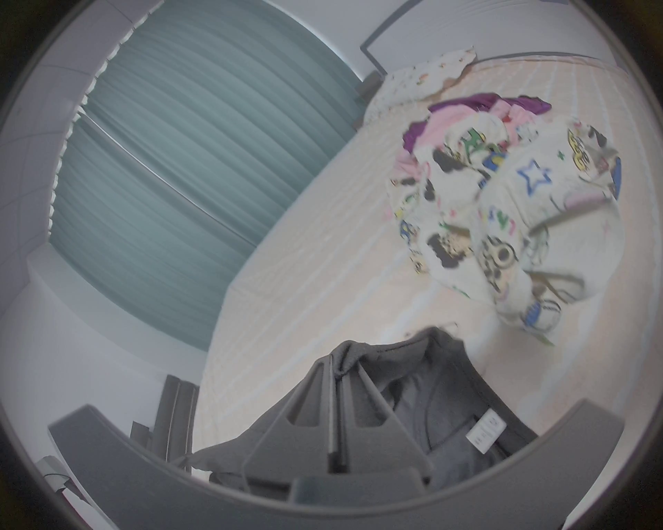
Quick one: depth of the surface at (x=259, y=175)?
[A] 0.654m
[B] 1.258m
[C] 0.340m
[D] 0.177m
[B] 1.258m
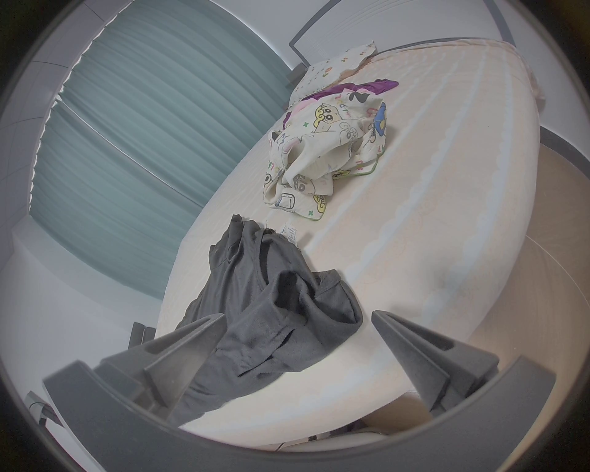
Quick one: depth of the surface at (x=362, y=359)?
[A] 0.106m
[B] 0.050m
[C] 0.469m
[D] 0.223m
[A] 0.106m
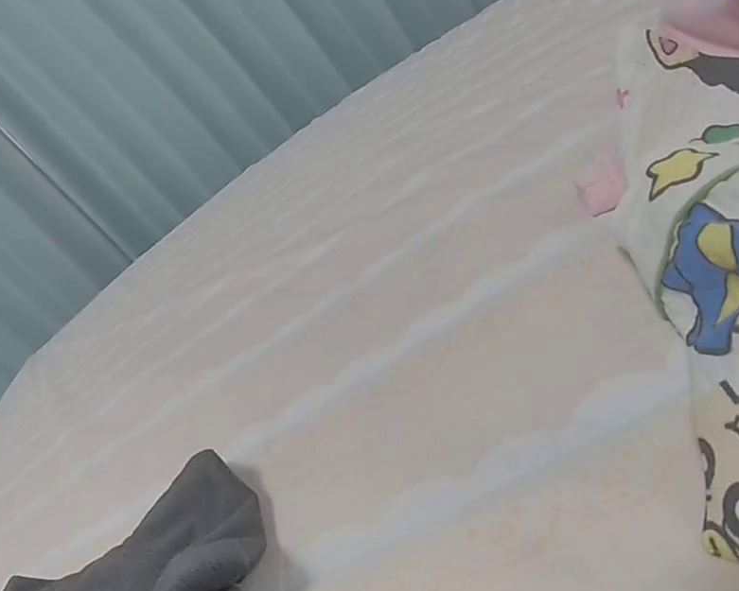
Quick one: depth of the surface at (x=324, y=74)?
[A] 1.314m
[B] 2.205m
[A] 1.314m
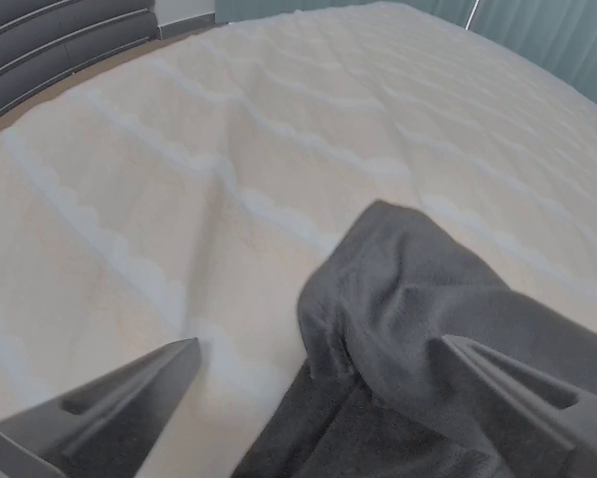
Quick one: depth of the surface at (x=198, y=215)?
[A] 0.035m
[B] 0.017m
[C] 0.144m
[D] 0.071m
[C] 0.144m
